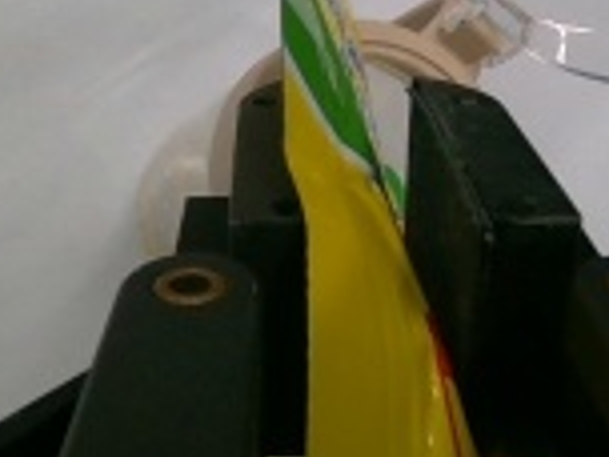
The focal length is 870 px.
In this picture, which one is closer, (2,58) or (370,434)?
(370,434)

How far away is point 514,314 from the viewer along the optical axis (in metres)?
0.08

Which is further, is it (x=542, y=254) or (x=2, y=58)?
(x=2, y=58)

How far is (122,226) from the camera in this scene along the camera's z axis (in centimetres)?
28.0

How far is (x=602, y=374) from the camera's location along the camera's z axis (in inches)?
2.80

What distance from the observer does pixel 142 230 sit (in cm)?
28.2

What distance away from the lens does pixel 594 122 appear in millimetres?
367

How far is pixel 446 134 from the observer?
0.10 m

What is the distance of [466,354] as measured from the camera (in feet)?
0.28

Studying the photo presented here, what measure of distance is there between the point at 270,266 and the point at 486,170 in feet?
0.08

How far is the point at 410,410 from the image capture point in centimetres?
8.1

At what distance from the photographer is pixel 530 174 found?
0.09 m

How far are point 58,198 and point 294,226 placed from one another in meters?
0.20

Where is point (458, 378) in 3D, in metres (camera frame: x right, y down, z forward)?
(0.015, 0.014, 0.086)

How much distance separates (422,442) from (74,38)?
232 millimetres

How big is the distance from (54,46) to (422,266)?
0.698ft

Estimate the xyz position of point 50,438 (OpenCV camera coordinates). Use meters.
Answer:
(-0.021, 0.017, 0.073)

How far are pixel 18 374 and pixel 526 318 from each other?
21.0cm

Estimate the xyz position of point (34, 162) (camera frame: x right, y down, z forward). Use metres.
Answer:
(-0.085, -0.021, 0.270)
